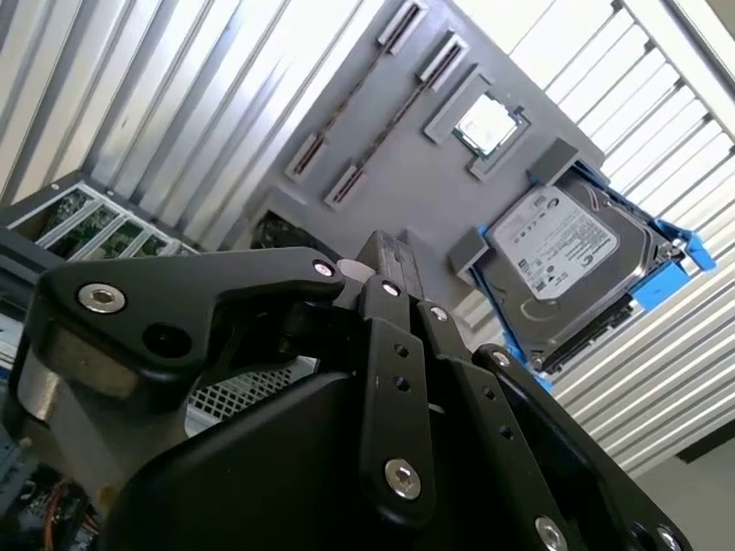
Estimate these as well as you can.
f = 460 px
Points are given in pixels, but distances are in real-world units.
What distance separates the spot at <377, 192> from the spot at <383, 162>?
Answer:
0.024 metres
Given the spot at <70, 162> and the spot at <29, 335>, return the one farther from the camera.
Answer:
the spot at <70, 162>
How far from the camera would you say the spot at <655, 208> is?
Answer:
0.384 metres
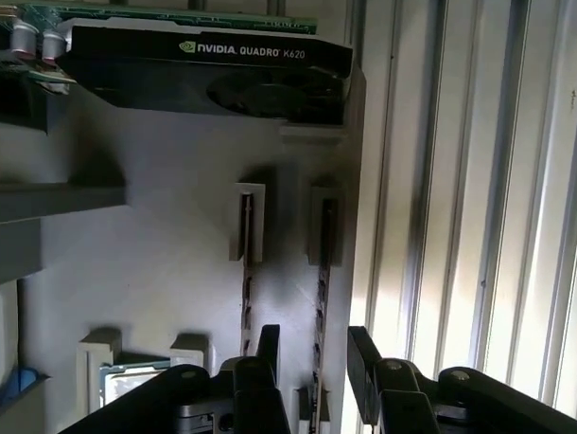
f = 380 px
What distance separates the spot at <396, 187> from the spot at <505, 273>?
Answer:
0.074 metres
Given the spot at <486, 96> and the spot at <288, 63>, return the one farther from the camera.
Answer:
the spot at <486, 96>
How far from the camera would you say the spot at <295, 356> is?
Answer:
0.194 metres
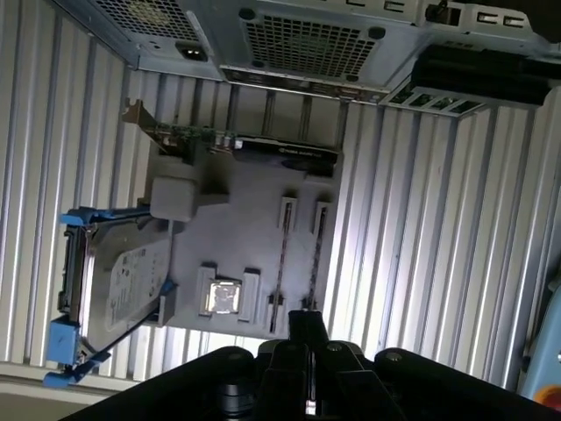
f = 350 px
What distance separates the spot at <280, 141> from the spot at <450, 121>?
Answer:
0.198 metres
Given the spot at <280, 141> and the spot at <167, 64>, return the one farther from the camera.
Answer:
the spot at <167, 64>
How far from the camera would you say the spot at <450, 121> is?
Answer:
0.365 metres
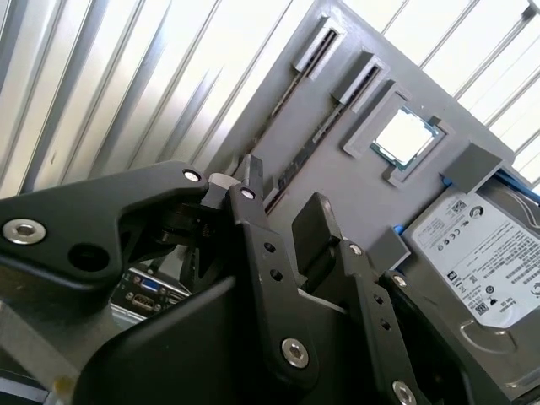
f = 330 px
What distance separates the spot at <387, 324> from the spot at <309, 253>?
Answer:
0.051 metres
Given the spot at <492, 126> and the spot at <387, 324>, return the one farther from the camera.
Answer:
the spot at <492, 126>
How far from the camera would you say the spot at <309, 253> is?
Answer:
0.134 metres
